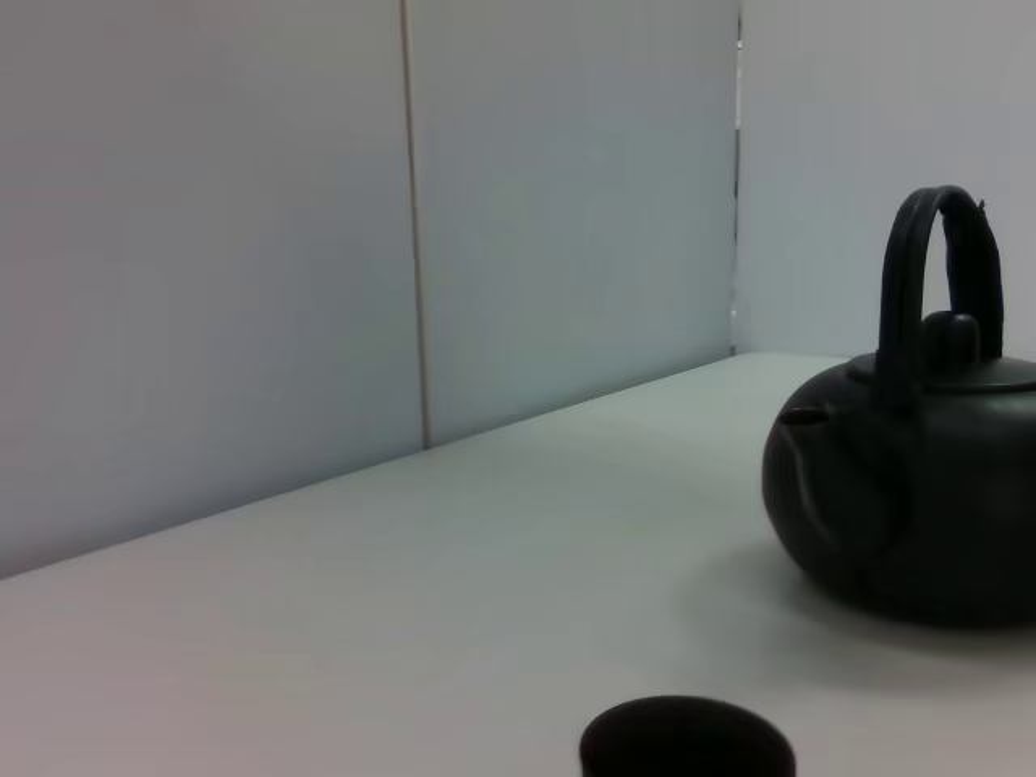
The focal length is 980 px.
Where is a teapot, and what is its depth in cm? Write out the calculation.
Position in the image: (907, 501)
Edges: (899, 209), (899, 620)
Apparent size = 620 − 209 = 411 px
True size ≈ 15.0 cm
Depth = focal length × true size / apparent size = 980 × 15.0 / 411 = 35.8 cm
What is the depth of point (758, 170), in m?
0.90
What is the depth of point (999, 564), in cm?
33.1
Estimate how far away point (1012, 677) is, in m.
0.32
